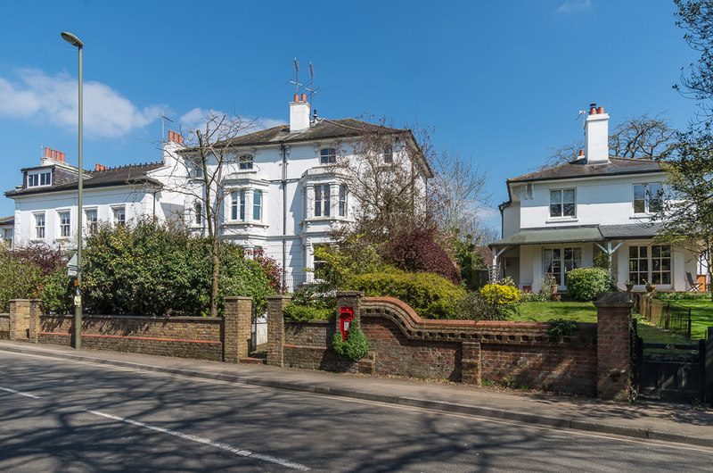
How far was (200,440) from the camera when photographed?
6391 millimetres

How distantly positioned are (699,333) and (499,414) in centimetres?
862

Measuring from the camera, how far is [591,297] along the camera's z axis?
71.3ft

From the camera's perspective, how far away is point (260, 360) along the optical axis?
43.8 feet

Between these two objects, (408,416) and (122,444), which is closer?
(122,444)

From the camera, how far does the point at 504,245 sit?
2638cm

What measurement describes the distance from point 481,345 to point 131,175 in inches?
1311

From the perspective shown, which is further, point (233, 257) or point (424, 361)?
point (233, 257)

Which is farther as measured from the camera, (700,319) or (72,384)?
(700,319)

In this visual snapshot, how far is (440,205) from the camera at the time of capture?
22.5 metres

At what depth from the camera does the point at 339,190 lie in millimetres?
30453

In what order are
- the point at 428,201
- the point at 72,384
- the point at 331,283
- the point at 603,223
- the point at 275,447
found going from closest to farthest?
the point at 275,447 < the point at 72,384 < the point at 331,283 < the point at 428,201 < the point at 603,223

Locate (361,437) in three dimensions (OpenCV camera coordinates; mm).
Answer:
(67, 2742, 6727)

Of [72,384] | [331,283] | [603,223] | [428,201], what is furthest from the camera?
[603,223]

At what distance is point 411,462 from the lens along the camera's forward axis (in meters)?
5.72

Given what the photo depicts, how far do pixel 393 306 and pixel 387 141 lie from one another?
11.9 meters

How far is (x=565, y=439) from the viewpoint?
7.01m

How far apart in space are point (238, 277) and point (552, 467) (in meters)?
11.9

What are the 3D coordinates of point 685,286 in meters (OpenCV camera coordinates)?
(16.16, 2.47, 24.19)

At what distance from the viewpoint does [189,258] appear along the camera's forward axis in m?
15.5

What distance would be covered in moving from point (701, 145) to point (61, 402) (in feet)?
43.3

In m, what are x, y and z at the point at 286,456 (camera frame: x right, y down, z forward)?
(-0.83, 2.60, 5.83)

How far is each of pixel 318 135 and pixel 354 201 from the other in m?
5.35
